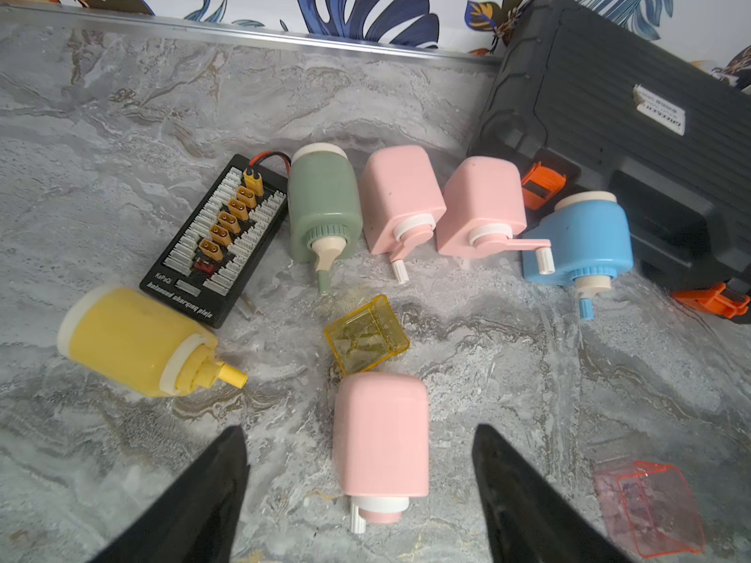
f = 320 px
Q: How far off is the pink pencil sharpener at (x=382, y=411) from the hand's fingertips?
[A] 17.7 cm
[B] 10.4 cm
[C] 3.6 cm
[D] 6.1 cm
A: B
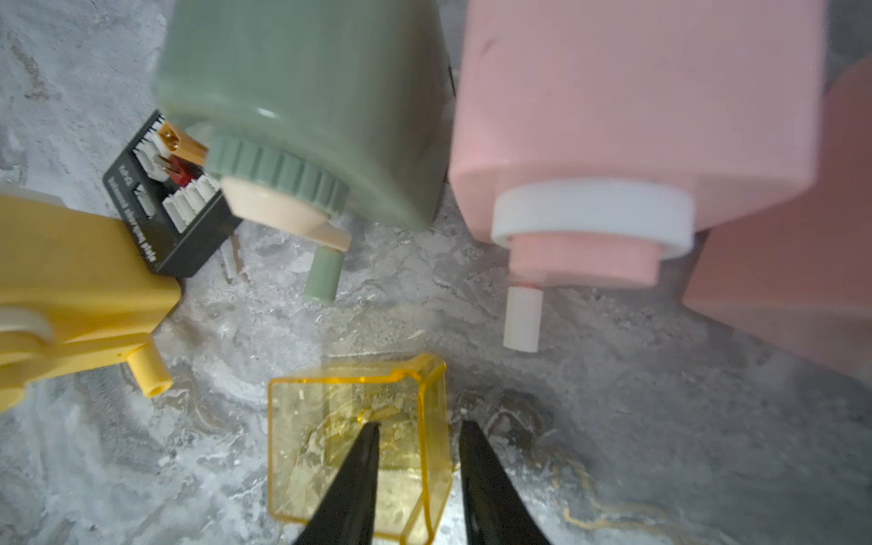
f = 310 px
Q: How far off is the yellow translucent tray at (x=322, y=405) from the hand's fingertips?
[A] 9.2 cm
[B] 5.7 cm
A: B
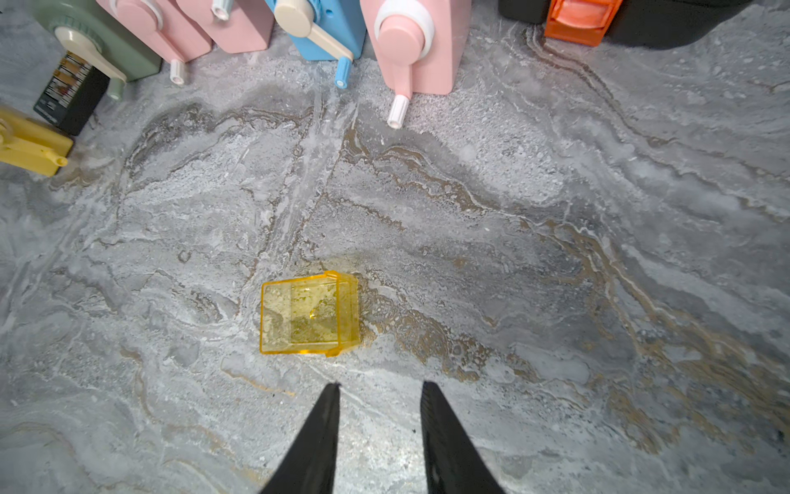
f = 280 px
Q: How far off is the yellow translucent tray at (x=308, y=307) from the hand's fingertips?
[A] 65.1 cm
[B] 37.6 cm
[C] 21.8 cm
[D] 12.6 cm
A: D
